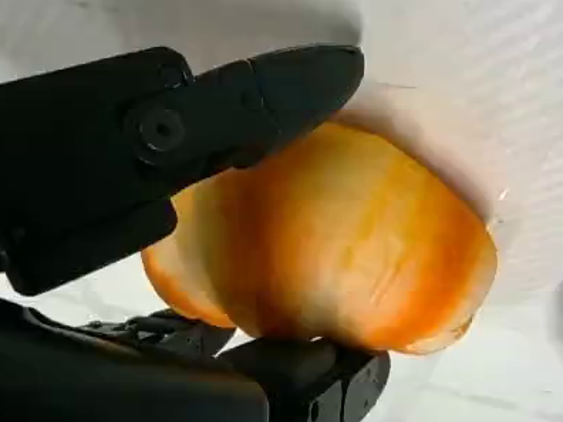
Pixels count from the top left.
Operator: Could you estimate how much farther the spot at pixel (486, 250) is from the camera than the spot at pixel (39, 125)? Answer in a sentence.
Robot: It's 0.070 m deeper.
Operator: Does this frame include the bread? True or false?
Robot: true
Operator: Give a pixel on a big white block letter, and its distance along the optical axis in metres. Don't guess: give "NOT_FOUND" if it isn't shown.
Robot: NOT_FOUND
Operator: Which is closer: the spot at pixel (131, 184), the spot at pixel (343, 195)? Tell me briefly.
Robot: Should be the spot at pixel (131, 184).
